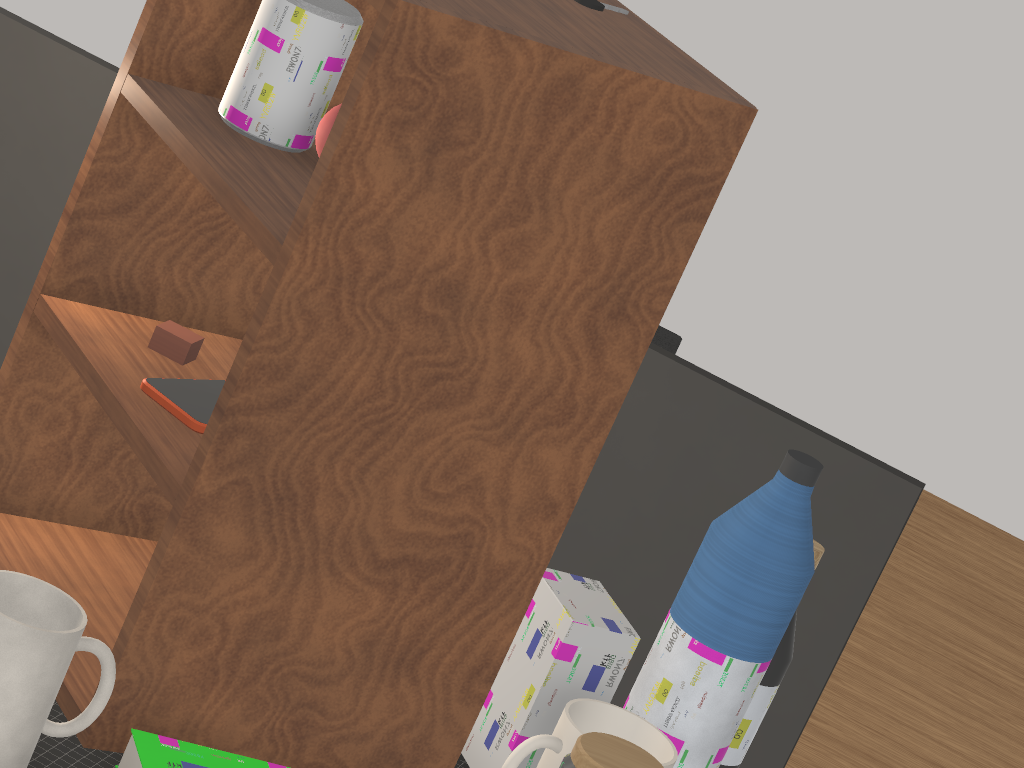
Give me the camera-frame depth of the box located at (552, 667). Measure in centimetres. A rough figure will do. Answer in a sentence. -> I'd say 232 centimeters.
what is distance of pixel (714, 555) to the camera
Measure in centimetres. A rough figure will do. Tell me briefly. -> Roughly 239 centimeters from the viewpoint.
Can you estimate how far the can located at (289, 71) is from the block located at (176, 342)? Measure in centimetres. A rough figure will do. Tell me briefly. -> roughly 23 centimeters
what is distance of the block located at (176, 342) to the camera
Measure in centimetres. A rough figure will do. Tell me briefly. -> Depth: 234 centimeters.
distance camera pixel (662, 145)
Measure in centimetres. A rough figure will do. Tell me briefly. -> About 214 centimeters.
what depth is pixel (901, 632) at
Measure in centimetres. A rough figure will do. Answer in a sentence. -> It's about 585 centimeters away.
